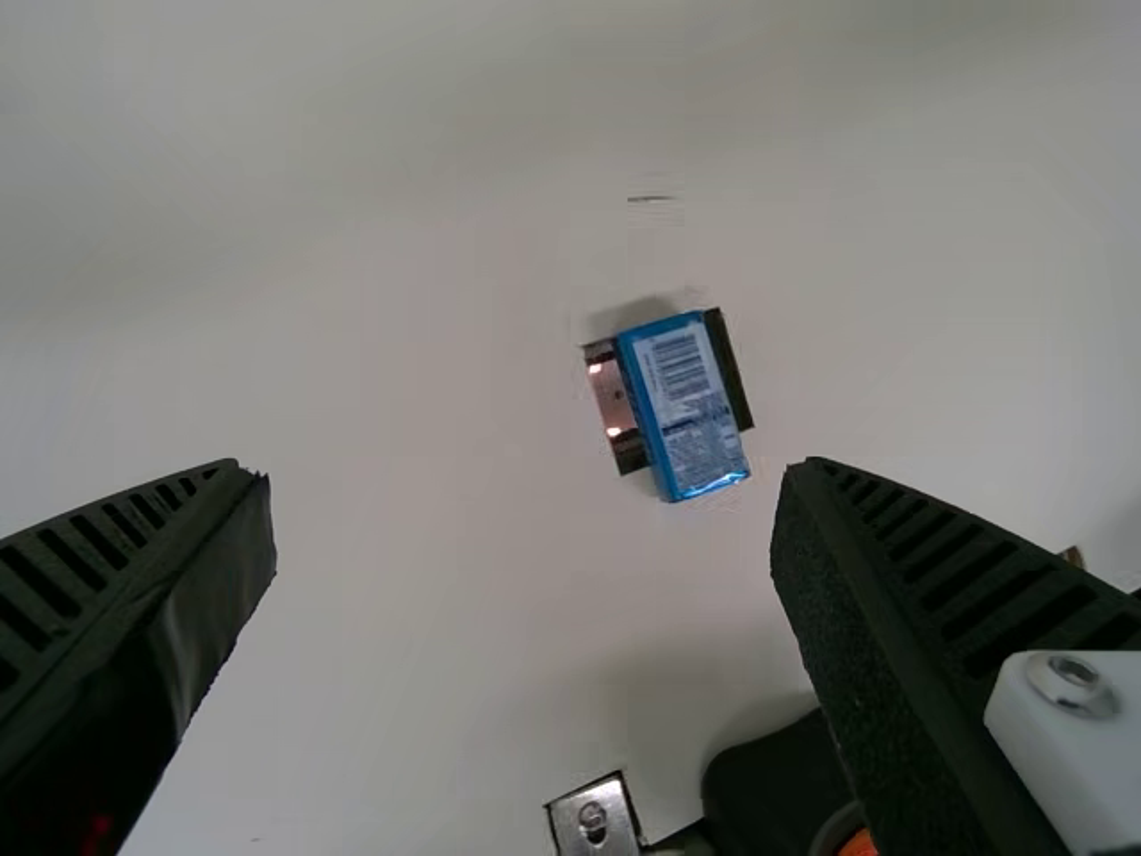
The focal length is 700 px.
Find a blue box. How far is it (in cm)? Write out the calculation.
Location: (683, 414)
Endpoints: (655, 321), (706, 490)
Size in pixels = sqrt((706 - 655)**2 + (490 - 321)**2) = 177 px
Real size ~ 7.6 cm
Depth = focal length * real size / size in pixels = 700 * 7.6 / 177 = 30.1 cm
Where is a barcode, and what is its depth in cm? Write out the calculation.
Location: (680, 364)
Endpoints: (672, 340), (688, 394)
Size in pixels = sqrt((688 - 672)**2 + (394 - 340)**2) = 56 px
Real size ~ 2.5 cm
Depth = focal length * real size / size in pixels = 700 * 2.5 / 56 = 31.2 cm
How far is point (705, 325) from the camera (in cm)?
32.8
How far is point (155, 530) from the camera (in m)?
0.095
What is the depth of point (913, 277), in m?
0.360
